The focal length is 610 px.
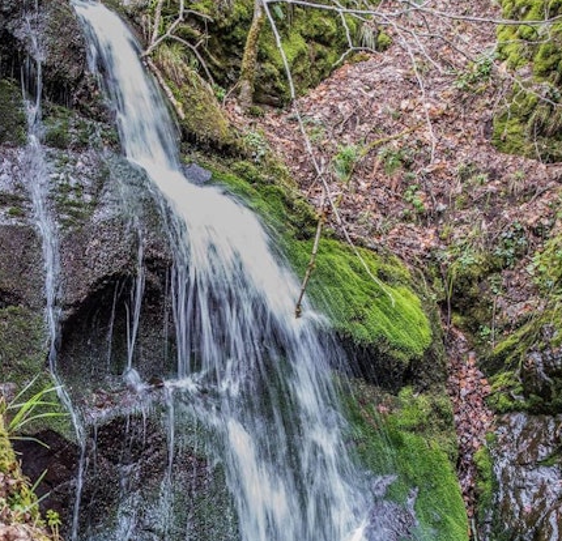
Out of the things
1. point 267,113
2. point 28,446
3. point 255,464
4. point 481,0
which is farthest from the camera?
point 481,0

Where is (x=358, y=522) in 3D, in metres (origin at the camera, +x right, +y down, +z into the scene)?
(0.58, 1.89, 4.50)

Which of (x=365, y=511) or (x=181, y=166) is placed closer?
(x=365, y=511)

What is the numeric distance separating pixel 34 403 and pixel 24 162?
223 centimetres

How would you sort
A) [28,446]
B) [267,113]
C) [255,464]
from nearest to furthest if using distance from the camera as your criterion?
[28,446], [255,464], [267,113]

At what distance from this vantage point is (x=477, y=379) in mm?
6728

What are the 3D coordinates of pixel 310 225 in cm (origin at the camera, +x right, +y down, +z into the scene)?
(30, -47, 658)

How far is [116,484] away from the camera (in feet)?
12.8

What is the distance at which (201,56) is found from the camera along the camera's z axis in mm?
8569

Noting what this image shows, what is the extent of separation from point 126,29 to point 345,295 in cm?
400

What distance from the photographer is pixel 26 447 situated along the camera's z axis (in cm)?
364

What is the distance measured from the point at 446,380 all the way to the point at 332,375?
162cm

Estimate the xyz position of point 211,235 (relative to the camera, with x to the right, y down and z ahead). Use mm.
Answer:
(-621, -300, 5375)

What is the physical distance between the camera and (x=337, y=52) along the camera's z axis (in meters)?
10.6

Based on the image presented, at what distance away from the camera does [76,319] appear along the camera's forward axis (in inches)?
171

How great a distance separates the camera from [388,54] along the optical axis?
1074 centimetres

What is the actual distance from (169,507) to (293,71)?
7.44 meters

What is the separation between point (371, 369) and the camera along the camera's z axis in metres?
5.61

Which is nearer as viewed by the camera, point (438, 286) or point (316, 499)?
point (316, 499)

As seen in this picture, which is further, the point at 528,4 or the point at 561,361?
the point at 528,4

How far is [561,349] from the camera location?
6240mm

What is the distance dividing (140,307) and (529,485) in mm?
3795

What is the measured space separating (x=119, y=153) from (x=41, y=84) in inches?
36.3
